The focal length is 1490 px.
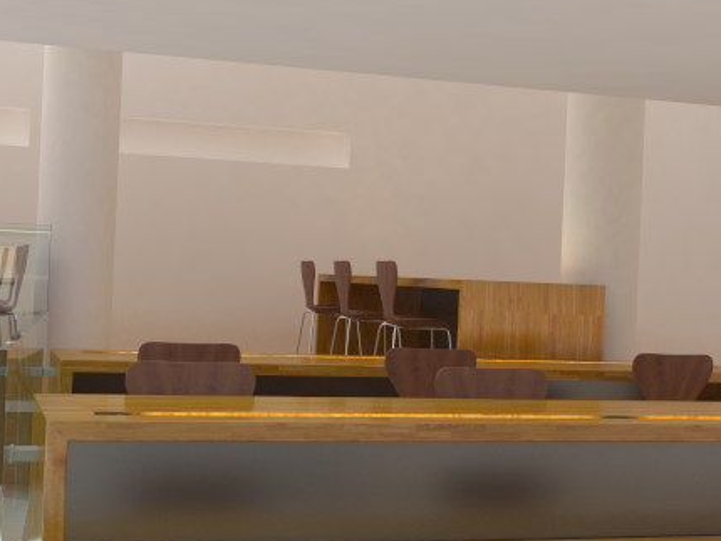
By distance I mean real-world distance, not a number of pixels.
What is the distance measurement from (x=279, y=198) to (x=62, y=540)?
7.16 meters

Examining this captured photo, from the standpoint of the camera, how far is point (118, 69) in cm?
865

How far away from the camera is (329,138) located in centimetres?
1102

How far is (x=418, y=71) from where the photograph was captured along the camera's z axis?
1.85 m

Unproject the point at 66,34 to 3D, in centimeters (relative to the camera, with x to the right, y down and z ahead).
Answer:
(-33, -27, 172)

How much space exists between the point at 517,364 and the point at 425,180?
14.3 ft

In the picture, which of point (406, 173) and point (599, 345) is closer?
point (599, 345)

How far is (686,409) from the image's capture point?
4556 mm

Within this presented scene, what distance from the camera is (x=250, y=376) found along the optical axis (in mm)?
4661

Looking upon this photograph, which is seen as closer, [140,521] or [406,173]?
[140,521]

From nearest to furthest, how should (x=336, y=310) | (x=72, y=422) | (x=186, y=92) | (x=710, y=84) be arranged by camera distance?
(x=710, y=84) < (x=72, y=422) < (x=336, y=310) < (x=186, y=92)

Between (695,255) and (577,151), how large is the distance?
265 centimetres

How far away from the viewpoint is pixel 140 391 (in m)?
4.58

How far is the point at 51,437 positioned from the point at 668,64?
2331 mm

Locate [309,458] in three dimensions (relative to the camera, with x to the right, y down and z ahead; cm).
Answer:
(-13, 48, 381)

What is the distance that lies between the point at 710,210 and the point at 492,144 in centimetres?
183

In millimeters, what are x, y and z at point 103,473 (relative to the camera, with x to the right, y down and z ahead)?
(-615, 490, 3687)

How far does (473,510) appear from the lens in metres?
3.92

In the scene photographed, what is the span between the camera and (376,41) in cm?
164

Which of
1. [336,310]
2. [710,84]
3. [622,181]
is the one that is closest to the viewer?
[710,84]

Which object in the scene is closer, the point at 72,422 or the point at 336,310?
the point at 72,422

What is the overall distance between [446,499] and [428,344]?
20.7ft

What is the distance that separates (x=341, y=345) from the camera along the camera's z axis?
10.3m
